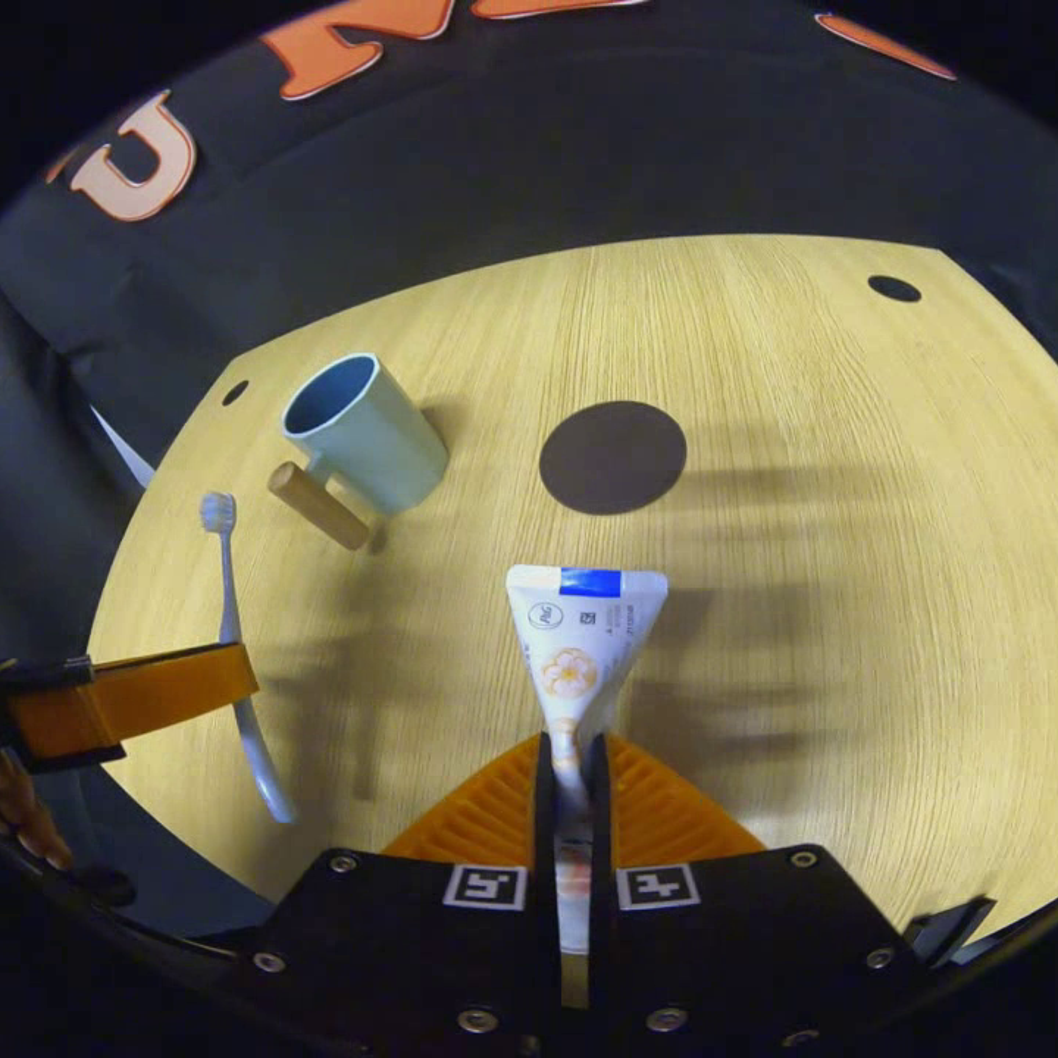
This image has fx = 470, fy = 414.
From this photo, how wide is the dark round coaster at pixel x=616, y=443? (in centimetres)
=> 8.5
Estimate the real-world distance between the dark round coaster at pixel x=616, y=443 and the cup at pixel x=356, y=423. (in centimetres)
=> 14.7
